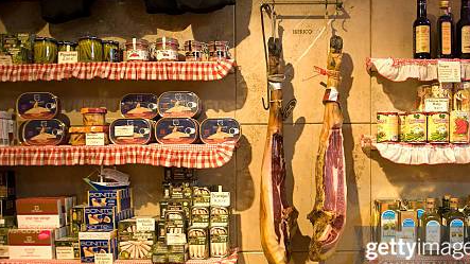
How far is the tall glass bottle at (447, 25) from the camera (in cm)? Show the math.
Opposite edges: (446, 0), (446, 58)
Real size ≈ 29.1 cm
Size in pixels = 58 − 0 = 58 px
Focal length ≈ 510 px
Distance from the camera = focal length × real size ÷ size in pixels = 510 × 29.1 ÷ 58 = 255.9 cm
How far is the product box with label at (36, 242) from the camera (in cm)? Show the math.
Opposite edges: (7, 235), (63, 235)
Real size ≈ 27.2 cm
Size in pixels = 63 − 7 = 56 px
Distance from the camera = focal length × real size ÷ size in pixels = 510 × 27.2 ÷ 56 = 247.7 cm
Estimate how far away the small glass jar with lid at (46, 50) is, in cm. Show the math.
Opposite edges: (45, 37), (45, 63)
Real size ≈ 13.0 cm
Size in pixels = 63 − 37 = 26 px
Distance from the camera = focal length × real size ÷ size in pixels = 510 × 13.0 ÷ 26 = 255.0 cm
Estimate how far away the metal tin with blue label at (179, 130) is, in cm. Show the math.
Opposite edges: (154, 130), (198, 131)
Real size ≈ 21.6 cm
Size in pixels = √((198 − 154)² + (131 − 130)²) = 44 px
Distance from the camera = focal length × real size ÷ size in pixels = 510 × 21.6 ÷ 44 = 250.4 cm
